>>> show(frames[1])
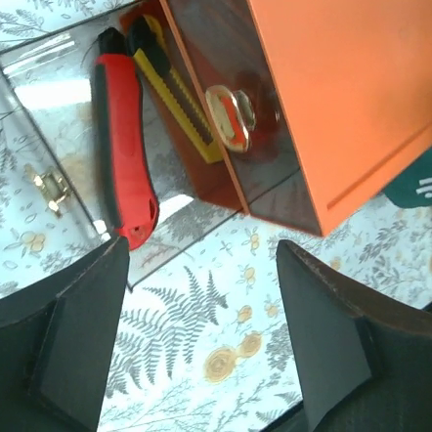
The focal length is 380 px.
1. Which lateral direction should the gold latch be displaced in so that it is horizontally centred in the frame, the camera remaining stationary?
Right
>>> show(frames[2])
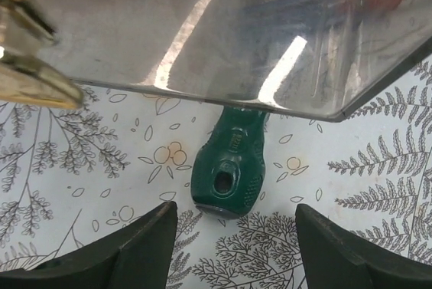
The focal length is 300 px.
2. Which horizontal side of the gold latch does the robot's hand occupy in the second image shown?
Right
